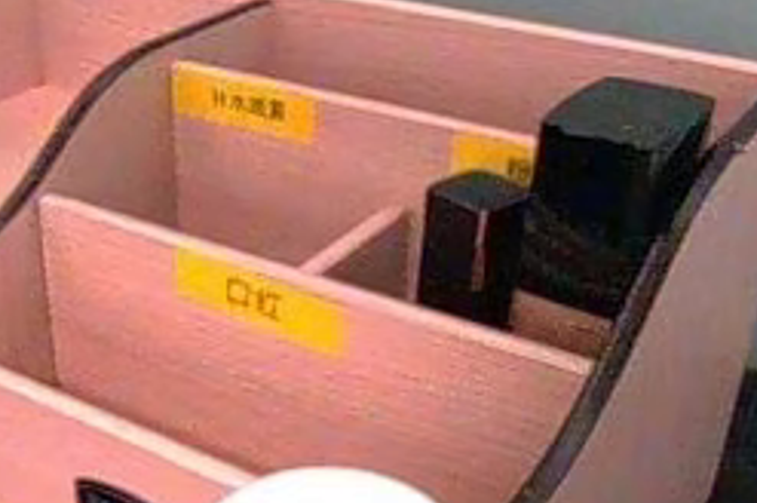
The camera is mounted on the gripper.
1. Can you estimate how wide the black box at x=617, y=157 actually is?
3.3 cm
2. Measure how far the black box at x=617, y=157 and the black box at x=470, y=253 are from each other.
4.5 cm
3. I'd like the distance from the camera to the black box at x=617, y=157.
24.2 cm
